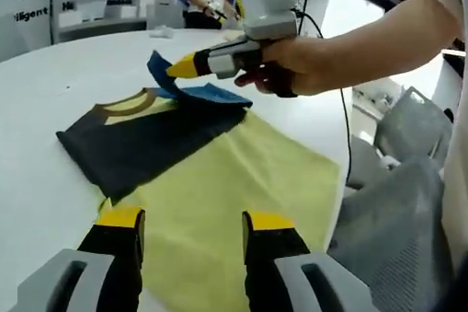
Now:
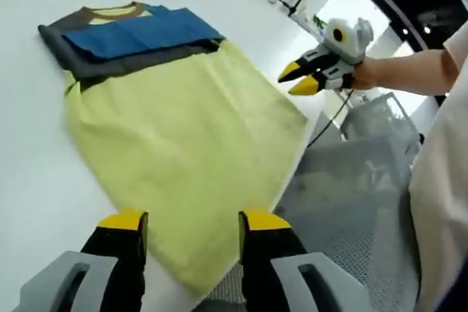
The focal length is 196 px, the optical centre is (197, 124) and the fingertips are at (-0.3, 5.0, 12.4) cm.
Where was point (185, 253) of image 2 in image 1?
out of view
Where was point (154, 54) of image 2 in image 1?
[177, 148]
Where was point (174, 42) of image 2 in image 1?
[194, 129]
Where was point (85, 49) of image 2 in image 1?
[108, 158]
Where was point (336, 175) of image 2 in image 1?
[374, 218]
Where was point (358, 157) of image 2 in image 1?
[393, 193]
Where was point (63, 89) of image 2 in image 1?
[95, 205]
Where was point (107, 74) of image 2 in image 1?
[134, 183]
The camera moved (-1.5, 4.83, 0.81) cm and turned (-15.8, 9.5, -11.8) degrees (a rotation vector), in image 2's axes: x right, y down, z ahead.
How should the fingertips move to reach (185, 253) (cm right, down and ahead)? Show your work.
Same point in image 1: out of view, so can't triangulate
Estimated depth ≈ 14.0 cm
Right of the camera ≈ -1.1 cm
Down from the camera ≈ 10.9 cm
From the fingertips = (right, down, depth) - fingertips = (-1.1, 10.9, 14.0) - (-0.3, 5.0, 12.4) = (-0.8, 5.9, 1.6) cm
Between the fingers? no
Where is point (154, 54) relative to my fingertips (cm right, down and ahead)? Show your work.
Same point in image 1: (177, 148)
Lens distortion: too large to triangulate
Estimated depth ≈ 26.9 cm
Right of the camera ≈ -6.4 cm
Down from the camera ≈ -10.3 cm
From the fingertips = (right, down, depth) - fingertips = (-6.4, -10.3, 26.9) - (-0.3, 5.0, 12.4) = (-6.1, -15.3, 14.5) cm
Between the fingers? no
